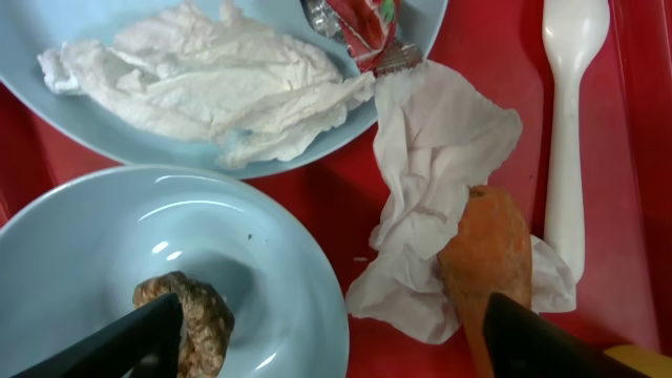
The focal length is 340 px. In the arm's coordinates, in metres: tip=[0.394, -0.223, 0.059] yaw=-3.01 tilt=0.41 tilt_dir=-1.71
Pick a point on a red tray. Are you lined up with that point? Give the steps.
Red tray: pixel (332, 192)
Where the gripper would land: (327, 289)
Error right in the picture ~ 0.007 m
Error up in the picture ~ 0.029 m
Picture right, in the arm's axes = (cos(yaw), sin(yaw)) = (cos(-3.01), sin(-3.01)) = (-0.991, -0.131)
Picture up, in the arm's axes = (-sin(yaw), cos(yaw)) = (0.131, -0.991)
Move = error right * picture right + error up * picture up = 0.007 * (-0.991, -0.131) + 0.029 * (0.131, -0.991) = (-0.003, -0.030) m
Goal = tip + move = (0.394, -0.223) + (-0.003, -0.030) = (0.391, -0.253) m
Length of the move = sqrt((-0.003)**2 + (-0.030)**2) = 0.030 m
Lined up (within 0.02 m)? 0.030 >= 0.02, so no
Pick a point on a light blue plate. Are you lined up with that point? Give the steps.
Light blue plate: pixel (141, 222)
Where the gripper would land: (327, 289)
Error right in the picture ~ -0.074 m
Error up in the picture ~ 0.017 m
Picture right, in the arm's axes = (cos(yaw), sin(yaw)) = (cos(-3.01), sin(-3.01)) = (-0.991, -0.131)
Picture up, in the arm's axes = (-sin(yaw), cos(yaw)) = (0.131, -0.991)
Move = error right * picture right + error up * picture up = -0.074 * (-0.991, -0.131) + 0.017 * (0.131, -0.991) = (0.076, -0.007) m
Goal = tip + move = (0.394, -0.223) + (0.076, -0.007) = (0.470, -0.230) m
Length of the move = sqrt(0.076**2 + (-0.007)**2) = 0.076 m
Lined up (within 0.02 m)? 0.076 >= 0.02, so no
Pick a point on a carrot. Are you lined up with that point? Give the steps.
Carrot: pixel (486, 255)
Where the gripper would land: (327, 289)
Error right in the picture ~ 0.062 m
Error up in the picture ~ 0.007 m
Picture right, in the arm's axes = (cos(yaw), sin(yaw)) = (cos(-3.01), sin(-3.01)) = (-0.991, -0.131)
Picture up, in the arm's axes = (-sin(yaw), cos(yaw)) = (0.131, -0.991)
Move = error right * picture right + error up * picture up = 0.062 * (-0.991, -0.131) + 0.007 * (0.131, -0.991) = (-0.061, -0.015) m
Goal = tip + move = (0.394, -0.223) + (-0.061, -0.015) = (0.333, -0.238) m
Length of the move = sqrt((-0.061)**2 + (-0.015)**2) = 0.063 m
Lined up (within 0.02 m)? 0.063 >= 0.02, so no
